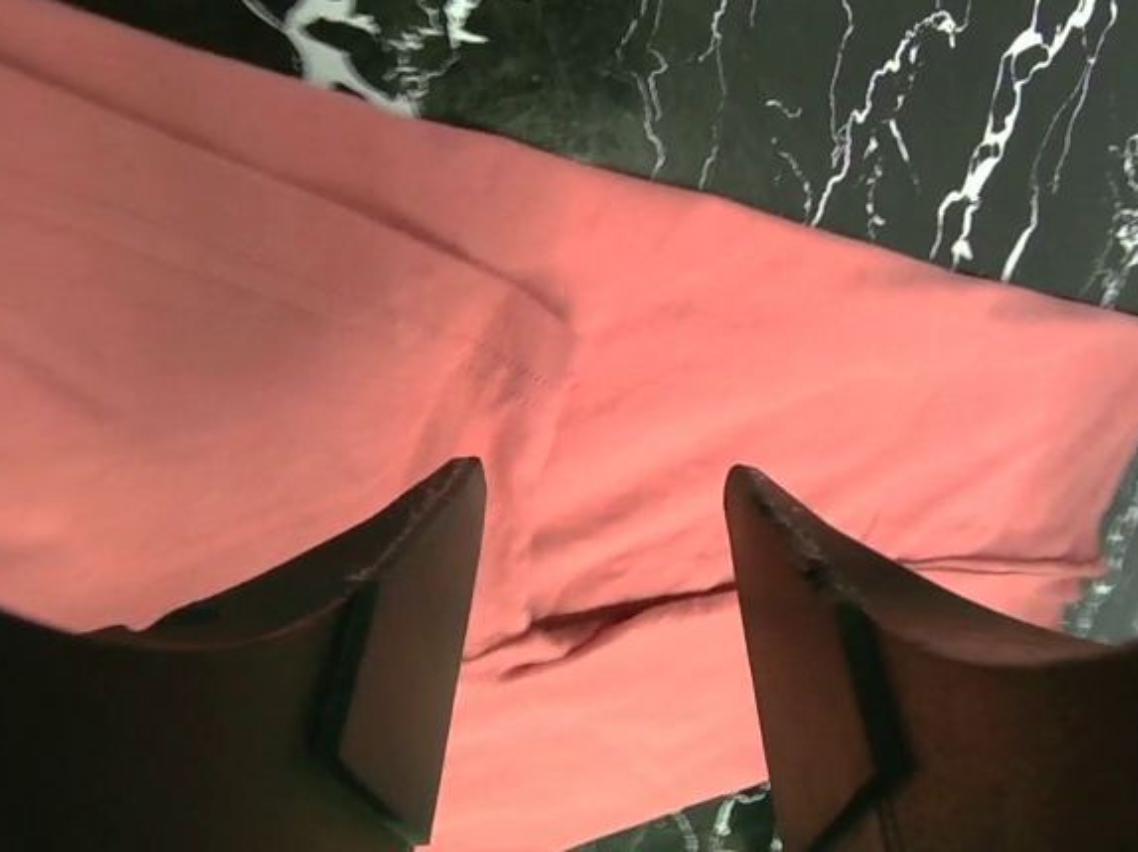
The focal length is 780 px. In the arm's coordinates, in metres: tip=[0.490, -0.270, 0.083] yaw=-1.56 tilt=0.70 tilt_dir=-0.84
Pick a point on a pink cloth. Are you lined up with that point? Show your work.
Pink cloth: pixel (269, 296)
Going straight down, the gripper lands at: (486, 380)
Error right in the image ~ -0.045 m
Error up in the image ~ 0.026 m
Image right, in the arm's axes = (cos(yaw), sin(yaw)) = (cos(-1.56), sin(-1.56)) = (0.011, -1.000)
Image up, in the arm's axes = (-sin(yaw), cos(yaw)) = (1.000, 0.011)
Move = error right * image right + error up * image up = -0.045 * (0.011, -1.000) + 0.026 * (1.000, 0.011) = (0.026, 0.045) m
New position = tip + move = (0.490, -0.270) + (0.026, 0.045) = (0.516, -0.225) m
Distance to move = sqrt(0.026**2 + 0.045**2) = 0.052 m
Lined up (within 0.02 m)? 0.052 >= 0.02, so no
